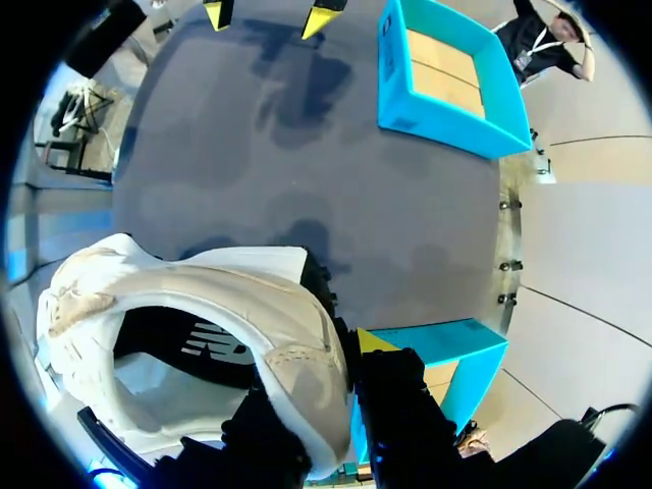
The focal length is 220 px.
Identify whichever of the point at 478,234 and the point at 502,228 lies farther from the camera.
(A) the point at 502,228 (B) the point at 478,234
A
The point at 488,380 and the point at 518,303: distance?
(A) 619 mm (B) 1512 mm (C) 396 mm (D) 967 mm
B
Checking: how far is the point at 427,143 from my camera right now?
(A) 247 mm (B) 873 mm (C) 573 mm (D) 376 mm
D
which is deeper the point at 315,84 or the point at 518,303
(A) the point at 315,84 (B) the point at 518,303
B
